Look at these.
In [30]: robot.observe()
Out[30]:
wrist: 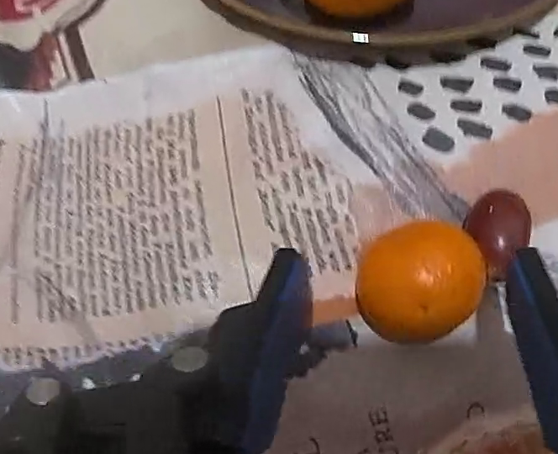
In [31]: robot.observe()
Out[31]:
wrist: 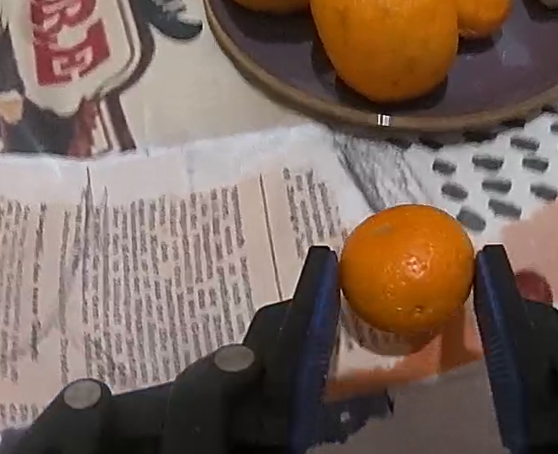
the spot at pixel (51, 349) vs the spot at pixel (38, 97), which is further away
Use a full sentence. Ranking the spot at pixel (51, 349) and the spot at pixel (38, 97) by depth, the farther comes out as the spot at pixel (38, 97).
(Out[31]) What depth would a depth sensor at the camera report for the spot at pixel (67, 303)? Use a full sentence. The range from the camera to the spot at pixel (67, 303) is 0.171 metres.
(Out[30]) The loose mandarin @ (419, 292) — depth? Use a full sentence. The z-distance from the camera to the loose mandarin @ (419, 292) is 0.124 metres.
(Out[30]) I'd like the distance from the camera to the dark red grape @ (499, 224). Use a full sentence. The distance from the camera to the dark red grape @ (499, 224) comes out to 0.138 metres.
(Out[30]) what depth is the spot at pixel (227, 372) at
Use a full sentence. The spot at pixel (227, 372) is at a depth of 0.084 metres.
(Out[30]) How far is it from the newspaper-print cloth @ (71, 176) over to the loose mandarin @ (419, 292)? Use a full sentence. Going straight from the newspaper-print cloth @ (71, 176) to the loose mandarin @ (419, 292) covers 0.119 metres.
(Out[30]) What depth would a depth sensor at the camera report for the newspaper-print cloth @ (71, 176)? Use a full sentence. Seen from the camera, the newspaper-print cloth @ (71, 176) lies at a depth of 0.169 metres.
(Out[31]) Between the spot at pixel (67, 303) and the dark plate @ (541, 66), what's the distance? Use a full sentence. The distance from the spot at pixel (67, 303) to the dark plate @ (541, 66) is 0.206 metres.
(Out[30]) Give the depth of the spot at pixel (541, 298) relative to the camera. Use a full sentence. From the lens, the spot at pixel (541, 298) is about 0.088 metres away.
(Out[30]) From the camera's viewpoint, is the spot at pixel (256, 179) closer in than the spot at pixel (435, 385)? No
